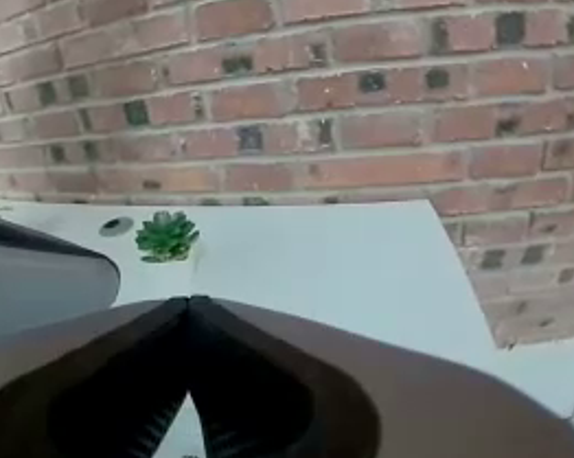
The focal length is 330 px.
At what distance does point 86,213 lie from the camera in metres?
0.535

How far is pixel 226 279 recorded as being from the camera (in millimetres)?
395

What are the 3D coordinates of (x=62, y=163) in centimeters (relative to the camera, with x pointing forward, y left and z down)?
(52.1, 42.1, -10.9)

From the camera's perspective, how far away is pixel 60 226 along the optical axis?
19.69 inches

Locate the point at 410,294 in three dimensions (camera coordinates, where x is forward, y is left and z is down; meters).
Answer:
(0.356, -0.127, 0.069)

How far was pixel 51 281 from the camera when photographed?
92 millimetres

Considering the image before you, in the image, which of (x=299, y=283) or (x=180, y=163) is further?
(x=180, y=163)

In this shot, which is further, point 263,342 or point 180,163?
point 180,163

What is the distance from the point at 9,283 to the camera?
79mm

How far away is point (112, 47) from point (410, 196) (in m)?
0.499

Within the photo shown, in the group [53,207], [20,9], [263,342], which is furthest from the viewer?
[53,207]

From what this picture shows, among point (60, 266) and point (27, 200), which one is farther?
point (27, 200)

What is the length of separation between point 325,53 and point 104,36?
1.079 feet

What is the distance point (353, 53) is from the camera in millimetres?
387

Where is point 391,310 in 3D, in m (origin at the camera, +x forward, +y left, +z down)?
(0.343, -0.103, 0.081)

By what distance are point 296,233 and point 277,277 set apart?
8.7cm

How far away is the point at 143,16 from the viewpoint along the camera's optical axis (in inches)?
14.26

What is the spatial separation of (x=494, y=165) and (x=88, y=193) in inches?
26.80

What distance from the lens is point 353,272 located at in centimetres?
39.1

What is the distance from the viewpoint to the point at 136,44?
0.387m

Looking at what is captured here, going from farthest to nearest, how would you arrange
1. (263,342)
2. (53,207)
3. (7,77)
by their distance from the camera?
(53,207), (7,77), (263,342)

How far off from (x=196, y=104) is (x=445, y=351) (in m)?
0.415
